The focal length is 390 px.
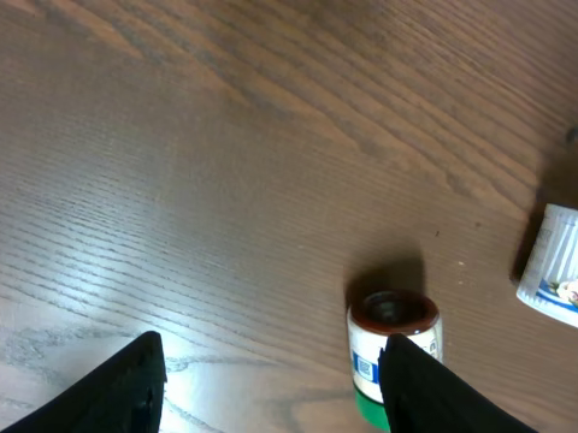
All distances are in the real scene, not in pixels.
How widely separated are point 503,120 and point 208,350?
29.6 cm

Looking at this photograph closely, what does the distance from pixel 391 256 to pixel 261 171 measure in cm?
12.9

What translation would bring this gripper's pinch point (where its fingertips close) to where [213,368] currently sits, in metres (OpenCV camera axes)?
(-0.053, 0.086, 0.208)

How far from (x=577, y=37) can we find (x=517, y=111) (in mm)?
75

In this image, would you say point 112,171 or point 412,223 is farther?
point 412,223

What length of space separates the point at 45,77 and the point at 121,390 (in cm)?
22.9

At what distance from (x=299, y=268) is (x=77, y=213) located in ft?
0.532

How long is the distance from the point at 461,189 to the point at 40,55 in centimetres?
31.5

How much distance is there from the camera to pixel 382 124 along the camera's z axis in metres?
0.294

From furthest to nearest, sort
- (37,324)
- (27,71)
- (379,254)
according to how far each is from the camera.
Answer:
(379,254) > (37,324) > (27,71)

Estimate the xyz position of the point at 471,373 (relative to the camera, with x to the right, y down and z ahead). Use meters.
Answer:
(0.170, 0.147, 0.373)

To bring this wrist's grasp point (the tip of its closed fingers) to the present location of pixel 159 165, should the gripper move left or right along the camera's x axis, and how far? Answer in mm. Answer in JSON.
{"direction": "left", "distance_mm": 81}

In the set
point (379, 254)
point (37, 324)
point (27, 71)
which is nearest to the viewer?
point (27, 71)

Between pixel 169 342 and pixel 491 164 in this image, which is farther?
pixel 491 164

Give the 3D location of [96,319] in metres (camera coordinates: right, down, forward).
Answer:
(-0.137, 0.073, 0.271)

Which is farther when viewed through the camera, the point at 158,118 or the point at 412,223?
the point at 412,223

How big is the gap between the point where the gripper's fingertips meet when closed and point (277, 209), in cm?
19.7

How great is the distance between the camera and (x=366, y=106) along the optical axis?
288 mm

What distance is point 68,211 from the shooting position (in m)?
0.250

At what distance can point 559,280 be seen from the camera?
12.05 inches

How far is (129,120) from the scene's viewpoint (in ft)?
0.813

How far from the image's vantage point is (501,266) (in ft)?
1.157

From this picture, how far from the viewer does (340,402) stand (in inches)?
13.46

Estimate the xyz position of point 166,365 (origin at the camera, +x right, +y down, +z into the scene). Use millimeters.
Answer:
(-93, 113, 293)

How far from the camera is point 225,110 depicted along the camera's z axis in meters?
0.262

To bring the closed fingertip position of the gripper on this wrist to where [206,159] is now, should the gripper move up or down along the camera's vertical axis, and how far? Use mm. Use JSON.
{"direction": "up", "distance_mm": 73}

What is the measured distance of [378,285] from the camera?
32.5 centimetres
